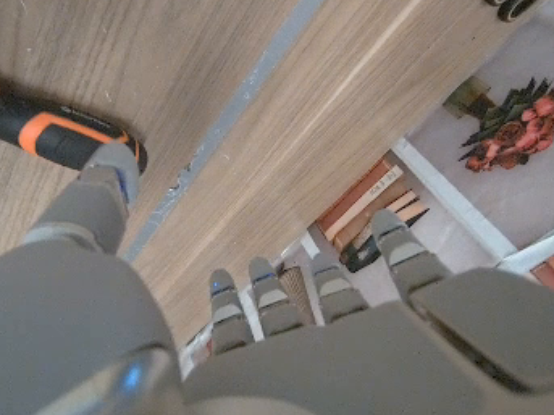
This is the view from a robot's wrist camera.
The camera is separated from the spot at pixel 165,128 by 0.282 metres.
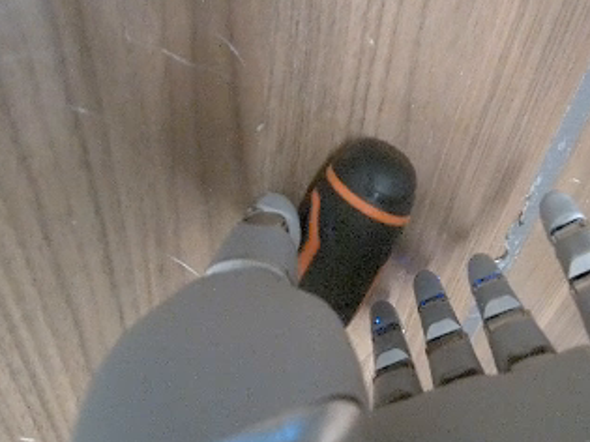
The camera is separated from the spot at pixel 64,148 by 0.110 metres.
